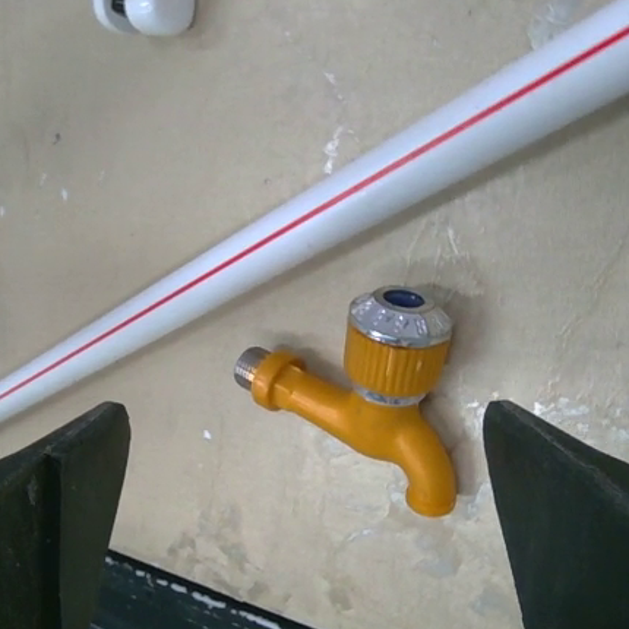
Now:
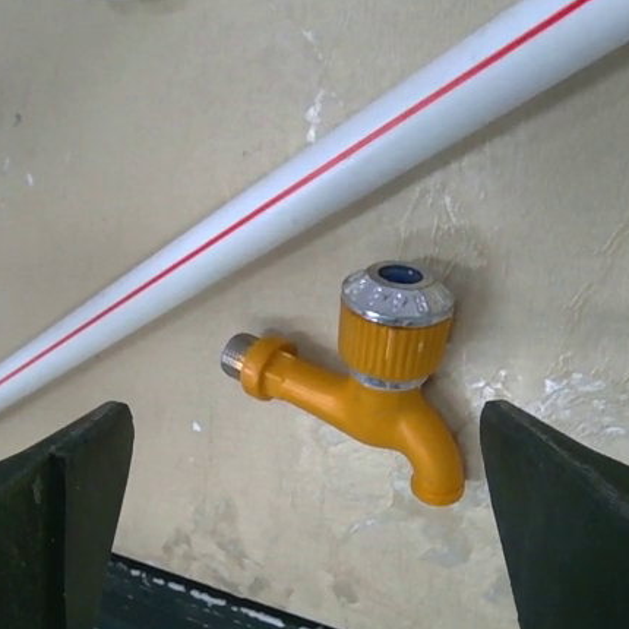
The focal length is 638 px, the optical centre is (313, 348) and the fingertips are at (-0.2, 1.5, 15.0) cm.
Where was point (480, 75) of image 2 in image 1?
[483, 122]
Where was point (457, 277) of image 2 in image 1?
[456, 303]
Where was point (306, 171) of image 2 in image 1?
[322, 200]
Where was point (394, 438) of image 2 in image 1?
[392, 451]
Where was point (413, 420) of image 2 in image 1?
[410, 435]
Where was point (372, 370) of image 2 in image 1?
[373, 386]
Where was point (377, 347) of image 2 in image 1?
[379, 364]
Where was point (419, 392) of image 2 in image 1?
[416, 409]
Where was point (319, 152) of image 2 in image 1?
[335, 183]
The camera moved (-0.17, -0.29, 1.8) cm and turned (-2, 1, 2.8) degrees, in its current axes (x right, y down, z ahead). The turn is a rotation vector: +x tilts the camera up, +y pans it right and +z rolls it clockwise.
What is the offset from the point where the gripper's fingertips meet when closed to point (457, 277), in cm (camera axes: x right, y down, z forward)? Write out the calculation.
Same point in image 1: (456, 303)
Lens distortion: small
Corrected for the turn = (456, 303) rotated by (2, -1, -2.8) degrees = (442, 274)
Disparity in x = 442 − 457 = -15 px
Pixels from centre = 442 − 313 = 129 px
Depth = (focal length × move right − pixels from centre × move ahead) / disparity = (638 × (-0.17) − 129 × 1.8) / (-15) = (-108.46 − 232.2) / (-15) = -340.66 / (-15) = 22.7 cm
Right of the camera = (x − centre x) × depth / focal length = (457 − 313) × 22.7 / 638 = 5.1 cm
Down from the camera = (y − centre y) × depth / focal length = (277 − 348) × 22.7 / 638 = -2.5 cm
From the fingertips = (right, down, depth) − fingertips = (5.1, -2.5, 22.7) − (-0.2, 1.5, 15.0) = (5.3, -4.0, 7.7) cm
Between the fingers? no
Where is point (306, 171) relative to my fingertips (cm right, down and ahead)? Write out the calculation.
Same point in image 1: (322, 200)
Lens distortion: small
Corrected for the turn = (322, 200) rotated by (2, -1, -2.8) degrees = (303, 176)
Disparity in y = 176 − 171 = 5 px, too small to triangulate
Depth ≈ 21.9 cm
Right of the camera = (x − centre x) × depth / focal length = (306 − 313) × 21.9 / 638 = -0.2 cm
Down from the camera = (y − centre y) × depth / focal length = (171 − 348) × 21.9 / 638 = -6.1 cm
From the fingertips = (right, down, depth) − fingertips = (-0.2, -6.1, 21.9) − (-0.2, 1.5, 15.0) = (0.0, -7.6, 6.9) cm
Between the fingers? no
